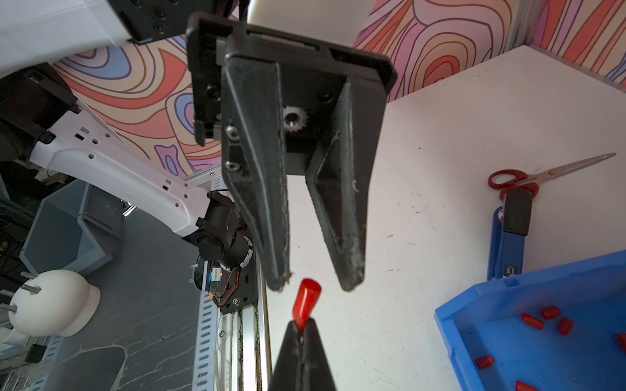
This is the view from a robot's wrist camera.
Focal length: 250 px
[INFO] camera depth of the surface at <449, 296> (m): 0.363
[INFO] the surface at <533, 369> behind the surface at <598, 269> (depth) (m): 0.054
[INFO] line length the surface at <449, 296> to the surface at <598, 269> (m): 0.156
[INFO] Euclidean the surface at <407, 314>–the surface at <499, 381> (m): 0.111
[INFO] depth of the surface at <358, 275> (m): 0.101
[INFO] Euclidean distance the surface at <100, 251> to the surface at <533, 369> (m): 0.759
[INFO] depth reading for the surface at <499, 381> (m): 0.298
